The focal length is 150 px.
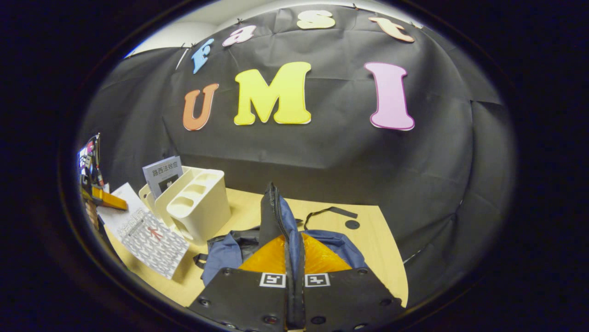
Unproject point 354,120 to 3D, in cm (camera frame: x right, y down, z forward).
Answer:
(20.4, -21.6, 42.6)

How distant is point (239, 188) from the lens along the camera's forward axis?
2.343 ft

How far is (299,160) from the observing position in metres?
0.550

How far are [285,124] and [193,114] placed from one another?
62.2 centimetres

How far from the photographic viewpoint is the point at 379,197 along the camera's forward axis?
1.742 ft

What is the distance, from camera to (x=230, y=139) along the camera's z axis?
2.088ft

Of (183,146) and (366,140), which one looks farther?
(183,146)

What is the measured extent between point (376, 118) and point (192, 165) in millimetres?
981

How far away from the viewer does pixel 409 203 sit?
18.00 inches

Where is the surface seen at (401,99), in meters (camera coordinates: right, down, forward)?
(0.351, -0.288, 0.317)

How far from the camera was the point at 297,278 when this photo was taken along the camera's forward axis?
0.071 meters

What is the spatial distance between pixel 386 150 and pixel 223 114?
0.716m

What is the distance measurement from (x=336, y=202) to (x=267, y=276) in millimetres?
576

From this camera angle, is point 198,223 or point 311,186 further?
point 311,186

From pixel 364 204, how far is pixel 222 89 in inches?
35.71

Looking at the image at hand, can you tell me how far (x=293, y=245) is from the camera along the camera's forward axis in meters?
0.115

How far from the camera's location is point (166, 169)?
0.394m

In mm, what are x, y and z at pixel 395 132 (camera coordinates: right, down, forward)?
(338, -173, 385)

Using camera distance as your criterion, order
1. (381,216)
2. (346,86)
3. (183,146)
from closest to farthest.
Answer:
(346,86) < (381,216) < (183,146)

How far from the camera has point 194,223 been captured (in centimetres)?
31.2

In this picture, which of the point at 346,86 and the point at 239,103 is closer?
the point at 346,86

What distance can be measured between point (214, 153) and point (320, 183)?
543 mm

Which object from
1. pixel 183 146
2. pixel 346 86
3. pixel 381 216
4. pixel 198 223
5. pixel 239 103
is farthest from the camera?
pixel 183 146
